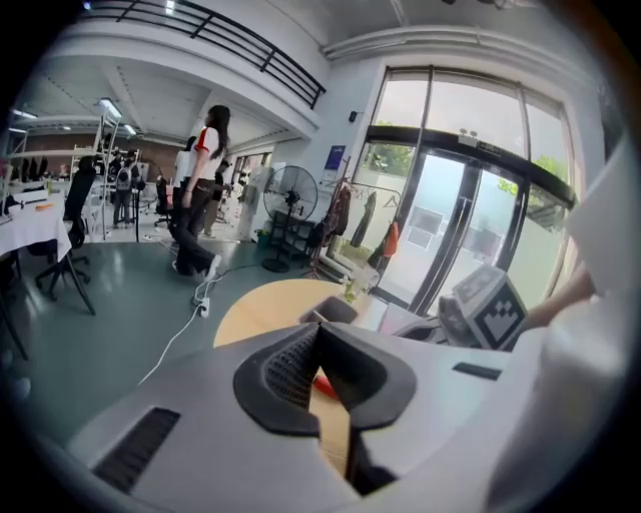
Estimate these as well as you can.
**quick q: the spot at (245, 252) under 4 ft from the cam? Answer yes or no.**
No.

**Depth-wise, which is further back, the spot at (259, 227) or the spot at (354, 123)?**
The spot at (259, 227) is more distant.

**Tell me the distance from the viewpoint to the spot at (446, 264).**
Depth: 5.5 ft.

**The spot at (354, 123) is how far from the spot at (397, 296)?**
It's about 9.6 ft.

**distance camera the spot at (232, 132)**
The camera is 10.8 ft from the spot at (232, 132).

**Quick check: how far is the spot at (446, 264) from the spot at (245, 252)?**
About 9.8 ft apart.

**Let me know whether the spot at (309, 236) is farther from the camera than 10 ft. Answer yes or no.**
No.

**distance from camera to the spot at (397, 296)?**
Roughly 7.0 ft from the viewpoint.

